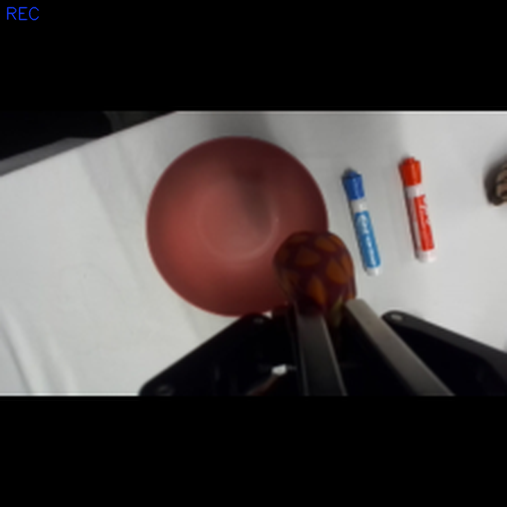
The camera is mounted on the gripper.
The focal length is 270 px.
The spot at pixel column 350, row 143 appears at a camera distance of 0.296 m.
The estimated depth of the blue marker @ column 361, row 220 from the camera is 0.305 m.
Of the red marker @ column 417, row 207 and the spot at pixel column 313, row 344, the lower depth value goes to the spot at pixel column 313, row 344.
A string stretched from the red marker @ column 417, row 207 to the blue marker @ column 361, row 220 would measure 0.064 m.
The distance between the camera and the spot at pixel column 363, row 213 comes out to 0.303 m.
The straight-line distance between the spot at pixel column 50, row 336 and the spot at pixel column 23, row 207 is 0.162 m.
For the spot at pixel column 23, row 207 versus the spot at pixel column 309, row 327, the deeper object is the spot at pixel column 23, row 207.
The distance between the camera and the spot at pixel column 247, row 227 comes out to 0.318 m.
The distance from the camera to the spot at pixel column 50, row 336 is 0.347 m.
